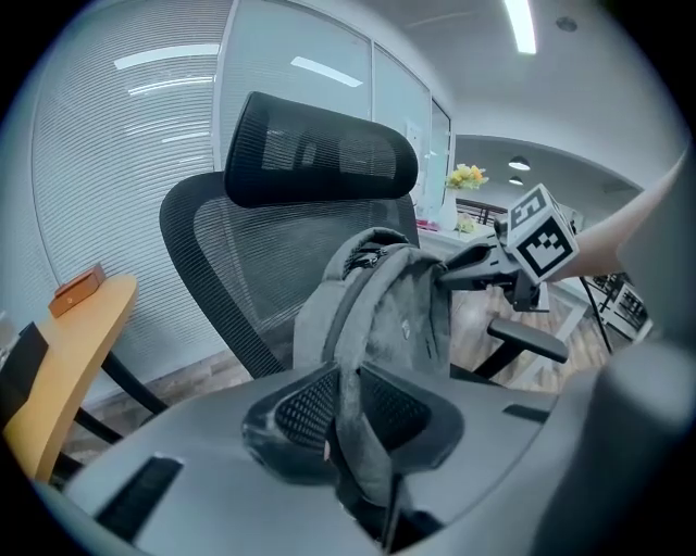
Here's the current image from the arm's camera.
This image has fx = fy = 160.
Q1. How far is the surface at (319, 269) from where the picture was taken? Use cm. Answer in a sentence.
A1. The surface at (319, 269) is at a depth of 27.2 centimetres.

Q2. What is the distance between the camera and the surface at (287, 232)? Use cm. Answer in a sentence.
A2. The range from the camera to the surface at (287, 232) is 23.2 centimetres.

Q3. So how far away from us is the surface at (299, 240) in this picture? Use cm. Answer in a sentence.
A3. The surface at (299, 240) is at a depth of 24.6 centimetres.

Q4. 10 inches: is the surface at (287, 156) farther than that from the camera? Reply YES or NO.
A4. NO.

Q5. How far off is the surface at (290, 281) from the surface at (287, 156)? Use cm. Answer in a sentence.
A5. In the real scene, the surface at (287, 156) and the surface at (290, 281) are separated by 17.4 centimetres, point to point.

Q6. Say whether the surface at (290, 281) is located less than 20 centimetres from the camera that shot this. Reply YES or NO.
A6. NO.

